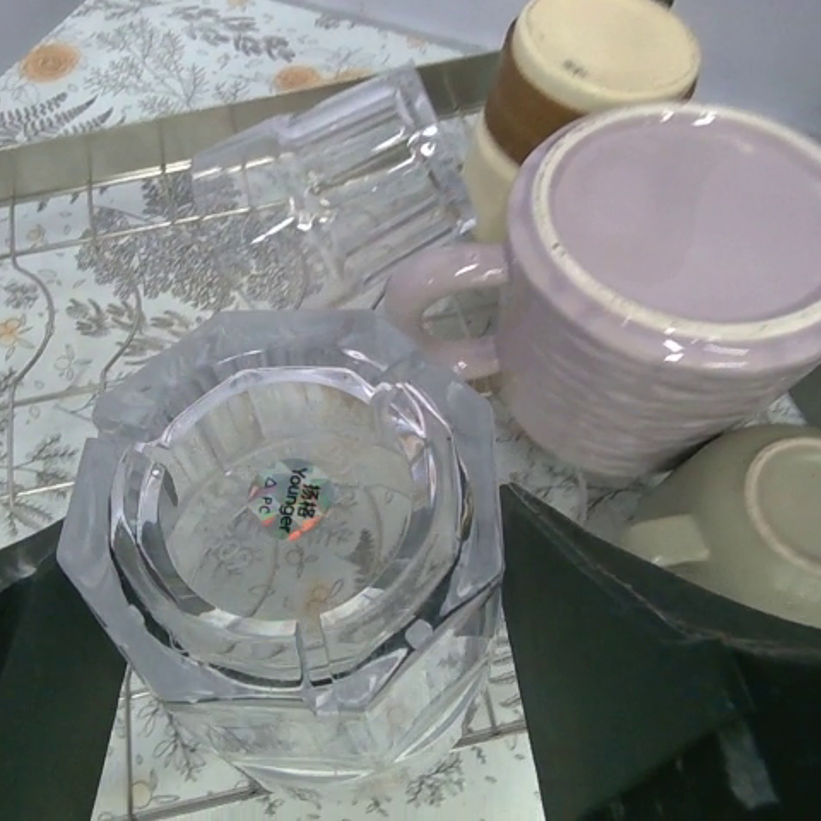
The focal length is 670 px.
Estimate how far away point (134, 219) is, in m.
0.379
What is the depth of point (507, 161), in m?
0.244
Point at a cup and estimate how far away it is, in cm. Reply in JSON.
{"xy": [765, 520], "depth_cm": 17.4}
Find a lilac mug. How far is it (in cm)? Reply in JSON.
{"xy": [681, 269], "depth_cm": 17.4}
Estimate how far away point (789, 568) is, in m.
0.168
